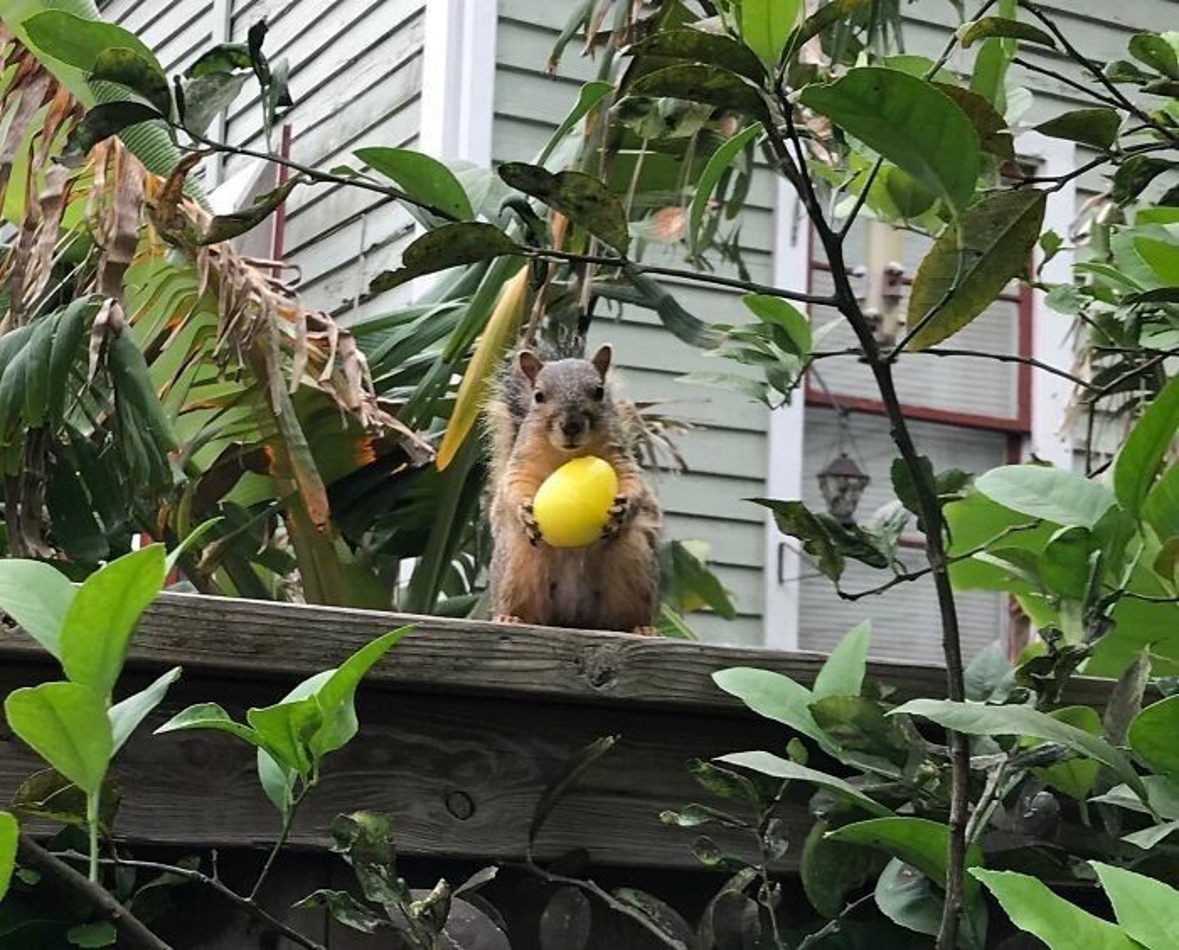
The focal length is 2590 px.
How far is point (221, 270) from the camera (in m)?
2.135
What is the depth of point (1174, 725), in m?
1.272
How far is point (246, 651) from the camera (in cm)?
134.6
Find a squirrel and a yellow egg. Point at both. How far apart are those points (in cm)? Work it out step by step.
Squirrel: pixel (521, 467), depth ≈ 178.7 cm
Yellow egg: pixel (575, 502), depth ≈ 160.6 cm
Difference across the image ≈ 4.4 cm
Depth difference = 178.7 − 160.6 = 18.1 cm
Total distance = √(difference across the image² + depth difference²) = √(4.4² + 18.1²) = 18.6 cm
